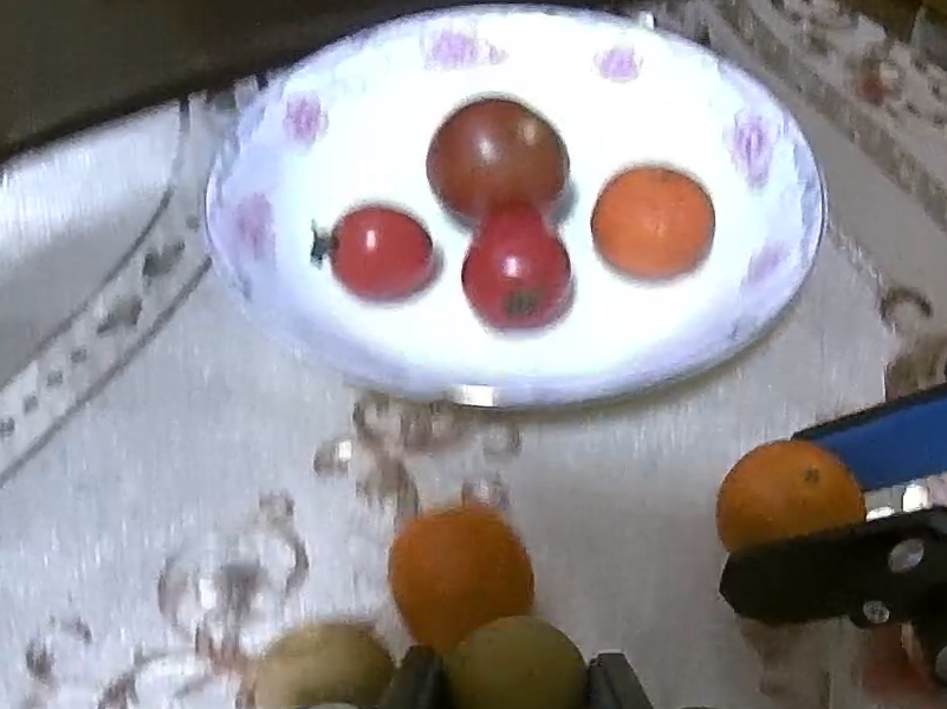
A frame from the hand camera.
A lid slides in horizontally and hides the small orange at (655, 220) only after hiding the orange fruit at (458, 566). From which side of the image does it enter: right or left?

left

After releasing the small orange at (655, 220), which way in the camera image should the wrist move to get to the dark red tomato at (378, 252), left or right?

left

If a printer prints this photo starting from its bottom edge, which of the dark red tomato at (378, 252) or the orange fruit at (458, 566) gets printed first?

the orange fruit

